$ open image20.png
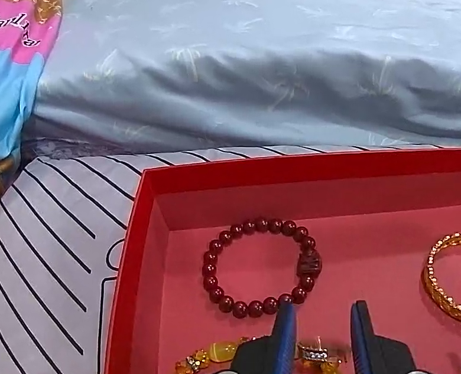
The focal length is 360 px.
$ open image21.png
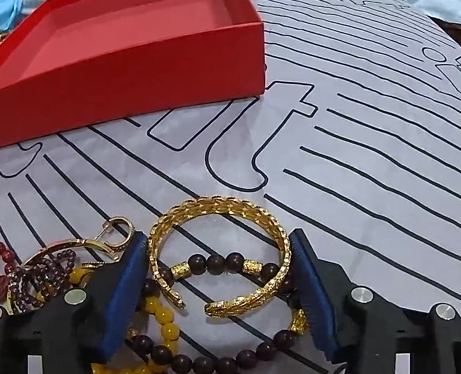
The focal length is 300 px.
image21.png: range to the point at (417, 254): 117 millimetres
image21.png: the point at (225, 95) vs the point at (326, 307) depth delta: 104 millimetres
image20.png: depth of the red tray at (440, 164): 175 millimetres
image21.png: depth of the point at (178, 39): 142 millimetres
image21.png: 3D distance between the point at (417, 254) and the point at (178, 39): 160 millimetres
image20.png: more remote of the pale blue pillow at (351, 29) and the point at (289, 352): the pale blue pillow at (351, 29)
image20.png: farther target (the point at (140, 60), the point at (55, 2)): the point at (55, 2)
